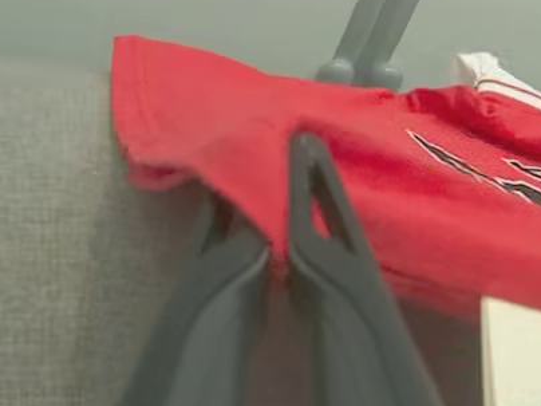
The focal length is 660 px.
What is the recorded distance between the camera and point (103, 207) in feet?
0.78

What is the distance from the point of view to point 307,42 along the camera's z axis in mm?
656

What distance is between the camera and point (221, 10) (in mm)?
606

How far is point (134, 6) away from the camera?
583 mm

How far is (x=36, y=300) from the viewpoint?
199 mm

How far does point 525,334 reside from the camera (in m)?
0.11

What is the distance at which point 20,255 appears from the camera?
0.684ft

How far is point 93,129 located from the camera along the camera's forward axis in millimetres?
271
